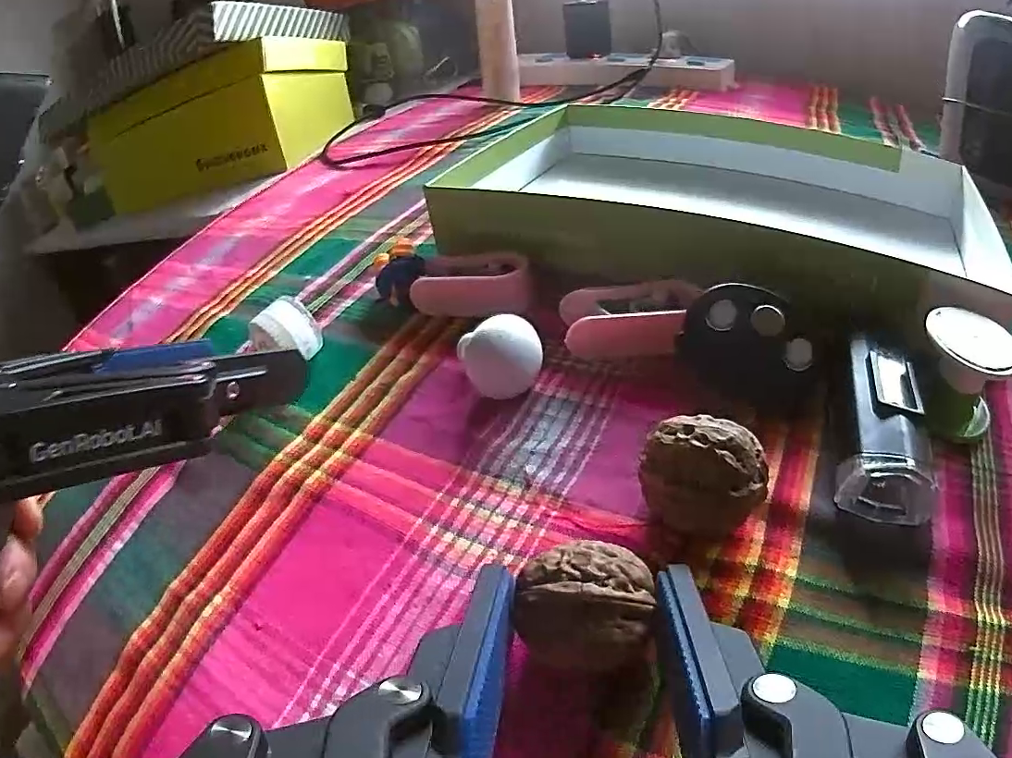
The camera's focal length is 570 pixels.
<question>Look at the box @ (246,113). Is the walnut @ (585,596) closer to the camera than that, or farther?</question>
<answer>Closer.</answer>
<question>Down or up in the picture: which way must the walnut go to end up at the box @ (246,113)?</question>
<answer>Up.</answer>
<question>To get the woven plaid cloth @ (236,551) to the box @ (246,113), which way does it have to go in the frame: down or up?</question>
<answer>Up.</answer>
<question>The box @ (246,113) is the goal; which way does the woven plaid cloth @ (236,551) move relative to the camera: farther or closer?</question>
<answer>Farther.</answer>
